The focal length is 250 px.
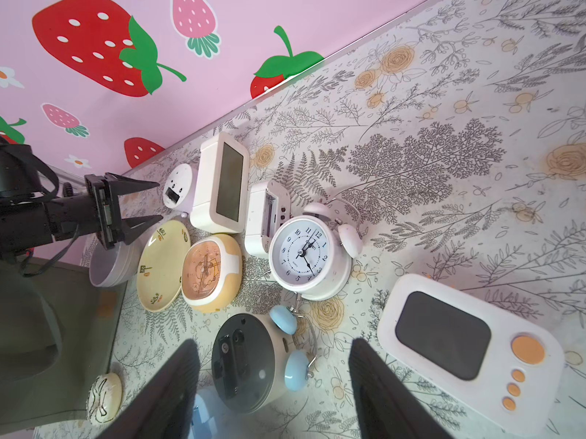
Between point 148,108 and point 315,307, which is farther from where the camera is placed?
point 148,108

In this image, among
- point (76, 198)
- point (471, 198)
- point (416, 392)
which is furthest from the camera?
point (76, 198)

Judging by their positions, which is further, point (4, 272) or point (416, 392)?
point (4, 272)

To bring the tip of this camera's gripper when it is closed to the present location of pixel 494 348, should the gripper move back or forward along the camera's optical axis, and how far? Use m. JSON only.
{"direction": "forward", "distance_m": 0.082}

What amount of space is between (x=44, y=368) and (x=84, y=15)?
1.621 ft

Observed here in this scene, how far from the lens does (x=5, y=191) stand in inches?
9.53

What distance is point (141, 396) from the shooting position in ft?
0.212

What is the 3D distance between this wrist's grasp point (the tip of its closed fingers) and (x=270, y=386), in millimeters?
167

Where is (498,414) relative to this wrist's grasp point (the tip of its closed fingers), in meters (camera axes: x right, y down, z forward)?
(0.134, 0.064, 0.070)

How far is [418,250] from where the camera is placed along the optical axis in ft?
0.825

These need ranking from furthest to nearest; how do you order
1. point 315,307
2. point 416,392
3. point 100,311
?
point 100,311, point 315,307, point 416,392

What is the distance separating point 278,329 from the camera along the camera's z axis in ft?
0.848

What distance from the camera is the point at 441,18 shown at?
0.312 m

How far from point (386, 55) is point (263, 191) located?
239 mm

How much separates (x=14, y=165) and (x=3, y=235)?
2.92 inches

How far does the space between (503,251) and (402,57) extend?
24.4 cm

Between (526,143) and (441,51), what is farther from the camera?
(441,51)

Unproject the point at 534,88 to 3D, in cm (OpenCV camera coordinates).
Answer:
(22.2, -11.3, 24.4)

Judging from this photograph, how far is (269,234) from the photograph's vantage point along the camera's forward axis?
0.299m

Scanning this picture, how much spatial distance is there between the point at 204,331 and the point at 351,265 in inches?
9.35

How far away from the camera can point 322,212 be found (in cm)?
27.0

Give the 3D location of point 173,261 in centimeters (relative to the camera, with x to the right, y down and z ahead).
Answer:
(-22.1, 7.1, 43.6)

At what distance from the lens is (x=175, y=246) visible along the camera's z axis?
446 mm

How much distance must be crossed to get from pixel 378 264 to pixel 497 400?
0.401 ft

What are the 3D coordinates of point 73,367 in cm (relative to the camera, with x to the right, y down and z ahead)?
(-39.8, 24.9, 41.6)

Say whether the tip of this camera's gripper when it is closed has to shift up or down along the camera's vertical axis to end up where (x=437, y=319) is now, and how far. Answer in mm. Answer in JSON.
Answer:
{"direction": "down", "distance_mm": 22}

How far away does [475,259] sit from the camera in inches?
8.96
